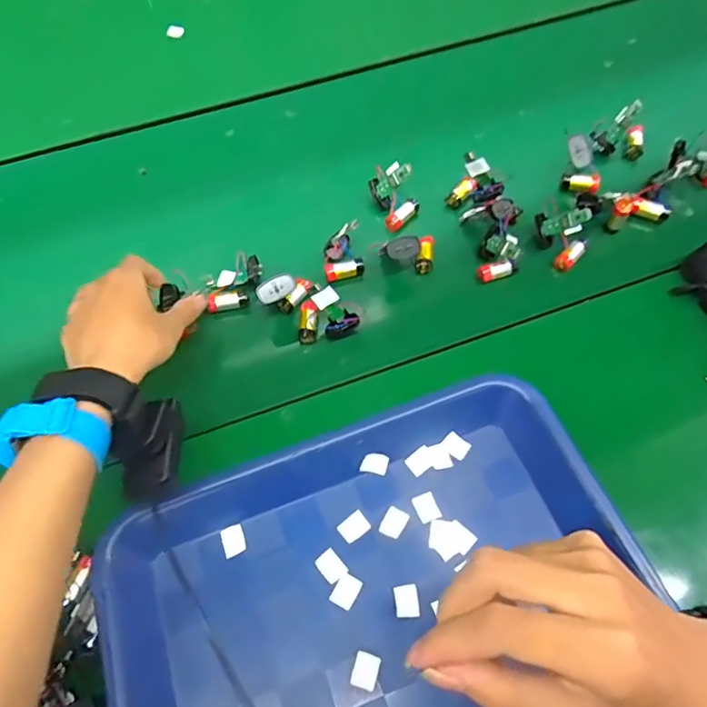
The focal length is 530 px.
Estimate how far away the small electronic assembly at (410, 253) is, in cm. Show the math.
Edge pixels: (379, 253), (434, 253)
Physical size ~ 5.1 cm
Apparent size = 434 - 379 = 55 px
Distance = focal length * physical size / apparent size = 530 * 5.1 / 55 = 49.1 cm
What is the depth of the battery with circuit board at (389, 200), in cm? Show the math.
Edge pixels: (379, 165), (396, 232)
Physical size ~ 6.8 cm
Apparent size = sqrt((396 - 379)**2 + (232 - 165)**2) = 69 px
Distance = focal length * physical size / apparent size = 530 * 6.8 / 69 = 52.2 cm
